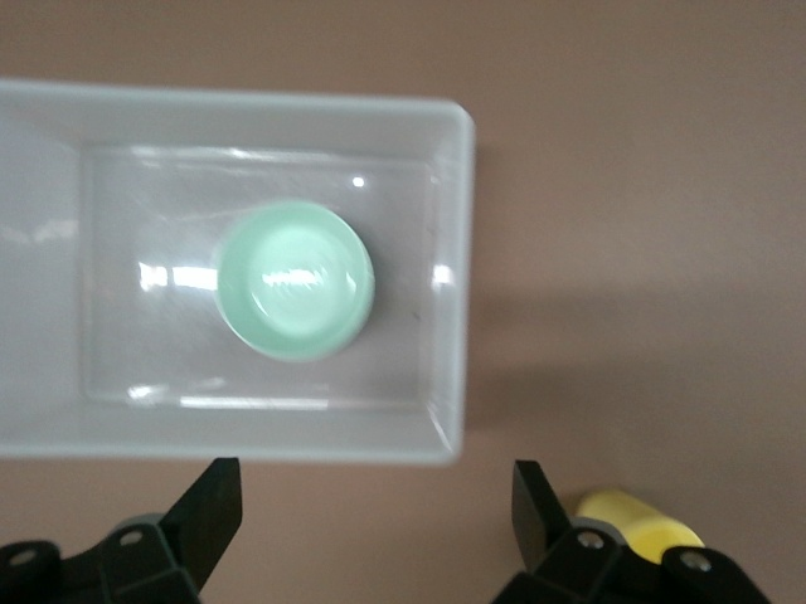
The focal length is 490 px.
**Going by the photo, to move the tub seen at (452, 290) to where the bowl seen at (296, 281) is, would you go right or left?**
left

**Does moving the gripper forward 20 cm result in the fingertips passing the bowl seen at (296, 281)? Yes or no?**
no

